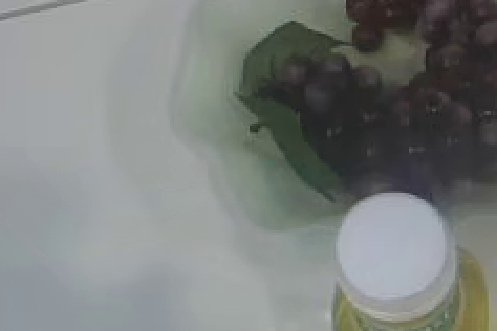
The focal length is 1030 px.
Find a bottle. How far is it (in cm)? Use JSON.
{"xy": [409, 306], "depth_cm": 33.6}
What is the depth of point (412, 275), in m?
0.331
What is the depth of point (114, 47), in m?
0.630
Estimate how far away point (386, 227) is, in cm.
33.8
